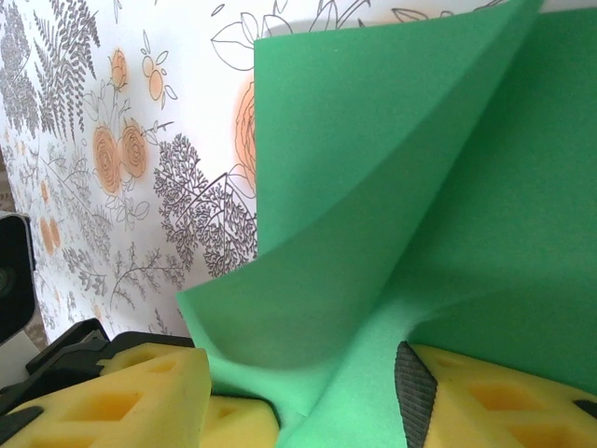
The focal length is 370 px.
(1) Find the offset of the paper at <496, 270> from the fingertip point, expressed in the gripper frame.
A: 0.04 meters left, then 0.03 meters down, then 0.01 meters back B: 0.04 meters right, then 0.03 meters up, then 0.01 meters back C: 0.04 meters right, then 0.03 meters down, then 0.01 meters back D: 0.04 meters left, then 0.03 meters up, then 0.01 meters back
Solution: B: 0.04 meters right, then 0.03 meters up, then 0.01 meters back
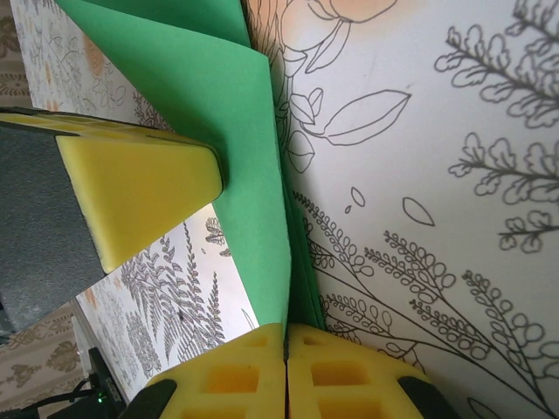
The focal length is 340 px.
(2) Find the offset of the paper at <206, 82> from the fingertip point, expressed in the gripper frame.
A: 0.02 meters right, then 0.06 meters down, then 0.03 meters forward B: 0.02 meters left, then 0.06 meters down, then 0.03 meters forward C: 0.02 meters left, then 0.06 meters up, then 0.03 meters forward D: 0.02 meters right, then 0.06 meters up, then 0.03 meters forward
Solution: C: 0.02 meters left, then 0.06 meters up, then 0.03 meters forward
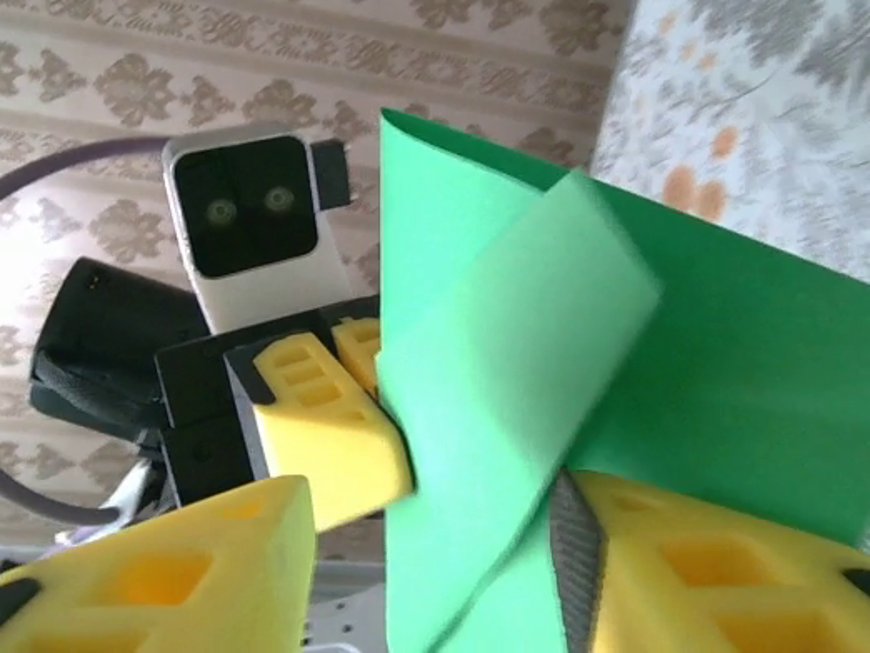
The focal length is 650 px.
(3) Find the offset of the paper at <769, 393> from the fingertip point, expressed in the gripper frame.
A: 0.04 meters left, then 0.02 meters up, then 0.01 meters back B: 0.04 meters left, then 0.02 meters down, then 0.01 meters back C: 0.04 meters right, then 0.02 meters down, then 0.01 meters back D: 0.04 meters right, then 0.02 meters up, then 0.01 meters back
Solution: D: 0.04 meters right, then 0.02 meters up, then 0.01 meters back
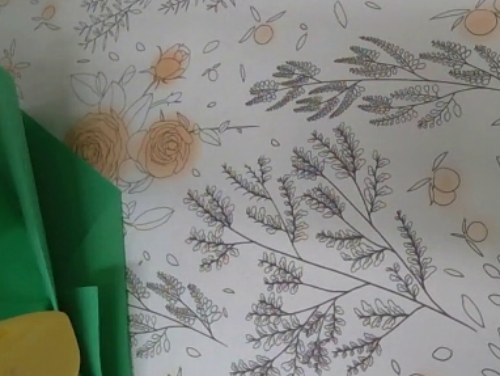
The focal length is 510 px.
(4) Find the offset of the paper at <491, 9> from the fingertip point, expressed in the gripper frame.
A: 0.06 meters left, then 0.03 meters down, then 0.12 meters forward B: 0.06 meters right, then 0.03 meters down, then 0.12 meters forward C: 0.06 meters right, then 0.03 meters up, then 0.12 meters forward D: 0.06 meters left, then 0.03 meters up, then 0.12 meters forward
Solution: C: 0.06 meters right, then 0.03 meters up, then 0.12 meters forward
